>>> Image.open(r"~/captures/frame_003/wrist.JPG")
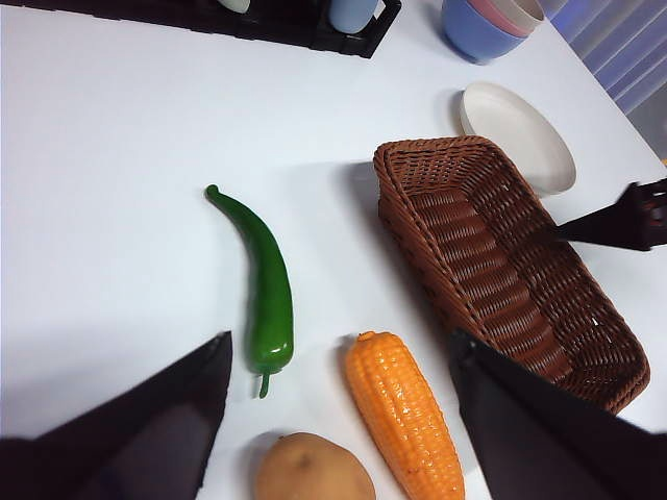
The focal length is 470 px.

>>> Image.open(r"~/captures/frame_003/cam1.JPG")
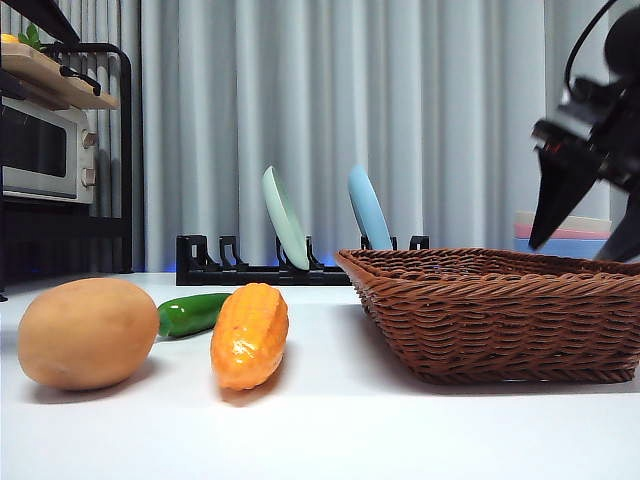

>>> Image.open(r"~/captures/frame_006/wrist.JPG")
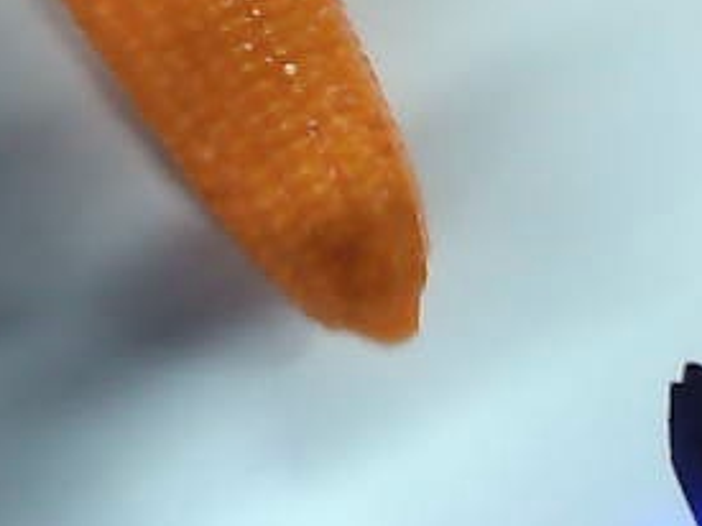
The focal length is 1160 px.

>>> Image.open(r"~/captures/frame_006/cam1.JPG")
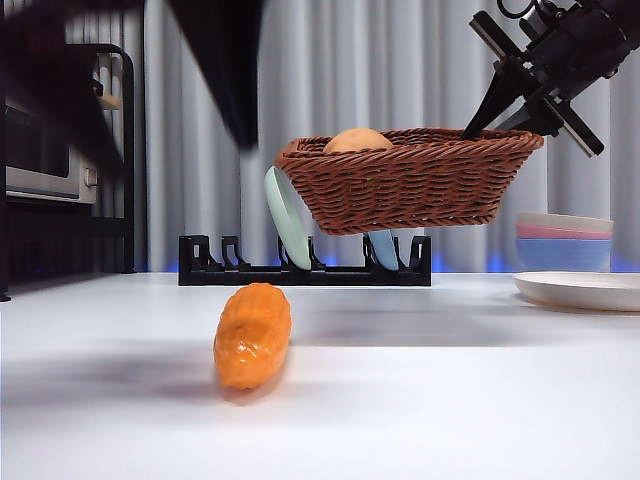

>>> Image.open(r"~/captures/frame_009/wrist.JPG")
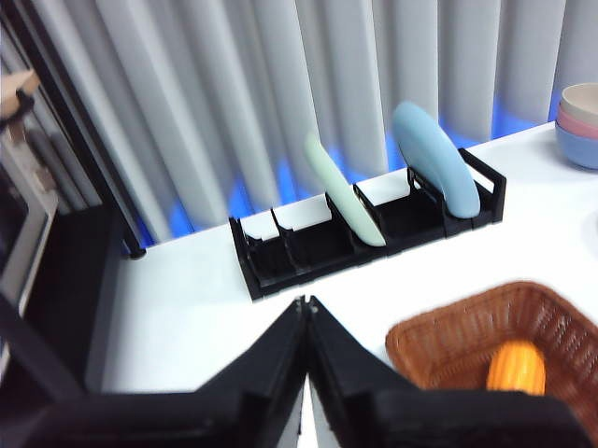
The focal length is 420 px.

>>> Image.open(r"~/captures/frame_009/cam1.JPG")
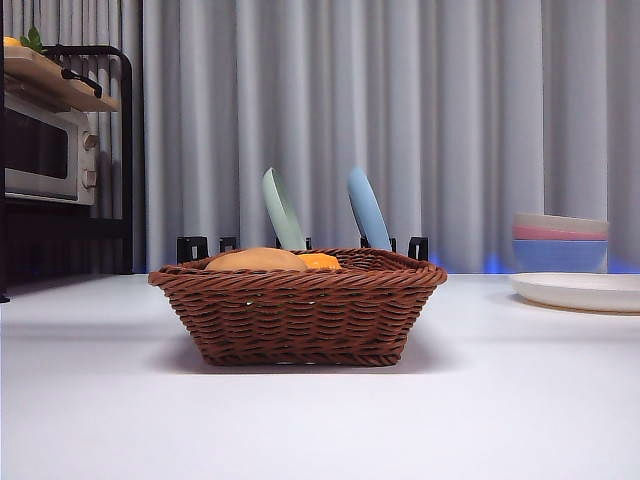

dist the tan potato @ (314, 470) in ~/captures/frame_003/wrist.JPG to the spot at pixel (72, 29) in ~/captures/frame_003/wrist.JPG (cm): 43.2
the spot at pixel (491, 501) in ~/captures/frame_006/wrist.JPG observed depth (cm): 27.1
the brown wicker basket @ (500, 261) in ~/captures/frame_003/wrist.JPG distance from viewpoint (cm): 51.2
